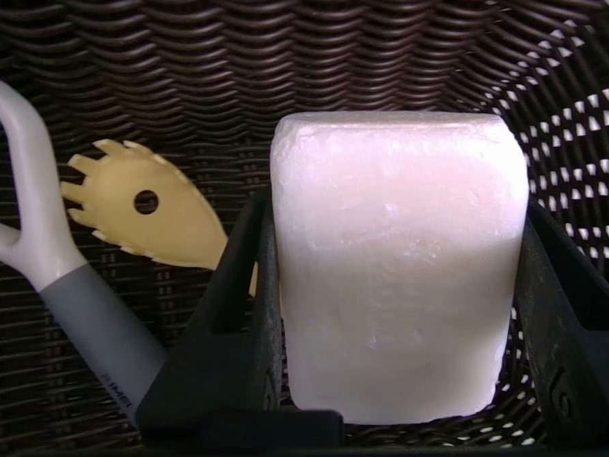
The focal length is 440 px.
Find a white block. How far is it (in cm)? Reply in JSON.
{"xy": [401, 190], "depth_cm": 10.6}
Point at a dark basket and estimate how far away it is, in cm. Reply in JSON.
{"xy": [165, 58], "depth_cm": 13.9}
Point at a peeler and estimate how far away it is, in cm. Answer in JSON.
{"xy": [119, 349], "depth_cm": 14.0}
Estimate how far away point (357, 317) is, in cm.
11.5
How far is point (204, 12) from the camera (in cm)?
12.5
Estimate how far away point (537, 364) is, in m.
0.10
